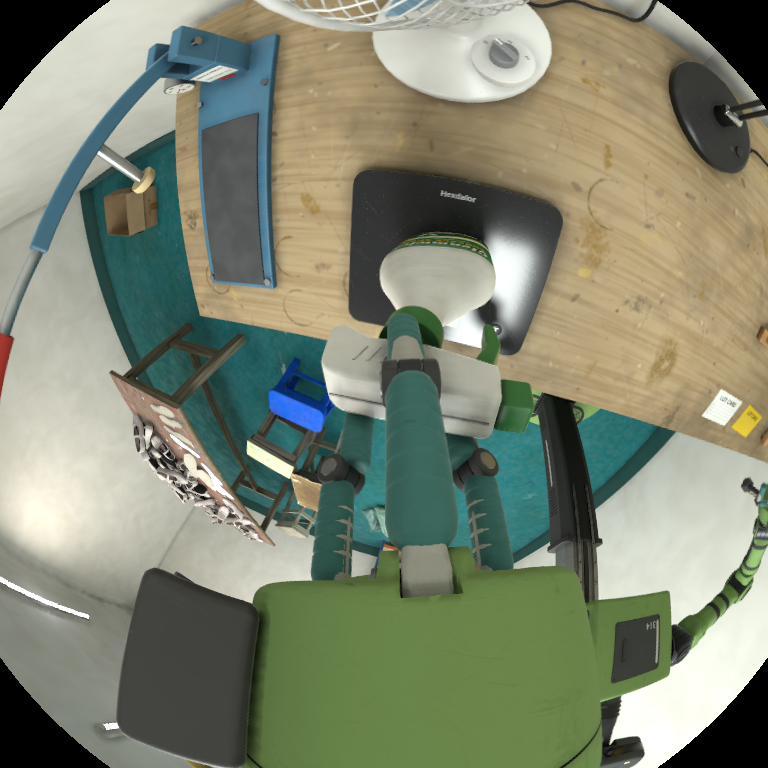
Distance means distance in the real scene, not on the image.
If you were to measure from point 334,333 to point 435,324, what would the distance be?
0.051 m

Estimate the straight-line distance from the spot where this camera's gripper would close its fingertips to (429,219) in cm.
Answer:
26.4

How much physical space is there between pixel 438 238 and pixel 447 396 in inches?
8.43

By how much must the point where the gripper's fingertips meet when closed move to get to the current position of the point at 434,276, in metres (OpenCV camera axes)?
(0.024, -0.073, 0.048)

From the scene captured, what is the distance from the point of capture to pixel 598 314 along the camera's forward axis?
0.315 metres

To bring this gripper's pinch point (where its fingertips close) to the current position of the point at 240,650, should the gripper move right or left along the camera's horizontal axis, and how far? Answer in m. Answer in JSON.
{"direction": "left", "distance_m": 0.032}

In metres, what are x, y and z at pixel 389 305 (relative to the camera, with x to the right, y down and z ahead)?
(0.008, -0.110, 0.388)

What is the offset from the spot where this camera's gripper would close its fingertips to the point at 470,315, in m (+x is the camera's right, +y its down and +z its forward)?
(0.107, -0.094, 0.233)

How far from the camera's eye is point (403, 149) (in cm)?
26.1

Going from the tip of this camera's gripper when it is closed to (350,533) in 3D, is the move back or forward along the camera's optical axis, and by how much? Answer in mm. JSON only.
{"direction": "back", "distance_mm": 40}

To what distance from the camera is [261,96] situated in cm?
21.8

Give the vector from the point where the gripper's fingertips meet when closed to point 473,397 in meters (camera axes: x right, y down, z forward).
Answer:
(0.022, 0.004, -0.033)

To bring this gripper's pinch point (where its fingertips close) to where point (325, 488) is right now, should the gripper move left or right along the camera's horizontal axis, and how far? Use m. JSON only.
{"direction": "left", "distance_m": 0.032}

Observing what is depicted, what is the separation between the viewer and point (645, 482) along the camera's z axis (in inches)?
46.63

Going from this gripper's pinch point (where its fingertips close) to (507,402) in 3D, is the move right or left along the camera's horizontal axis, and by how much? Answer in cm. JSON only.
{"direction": "right", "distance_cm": 3.6}

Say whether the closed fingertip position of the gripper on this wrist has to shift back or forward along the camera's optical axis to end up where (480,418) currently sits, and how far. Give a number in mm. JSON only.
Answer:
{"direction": "back", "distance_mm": 29}

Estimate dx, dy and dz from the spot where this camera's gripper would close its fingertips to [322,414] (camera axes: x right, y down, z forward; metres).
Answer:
(-0.326, 0.156, 1.304)

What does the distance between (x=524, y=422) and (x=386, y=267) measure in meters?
0.174

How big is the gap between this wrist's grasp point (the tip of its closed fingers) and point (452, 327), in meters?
0.278

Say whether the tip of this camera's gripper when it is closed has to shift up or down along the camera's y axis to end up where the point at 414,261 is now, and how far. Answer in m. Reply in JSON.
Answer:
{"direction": "up", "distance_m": 0.097}
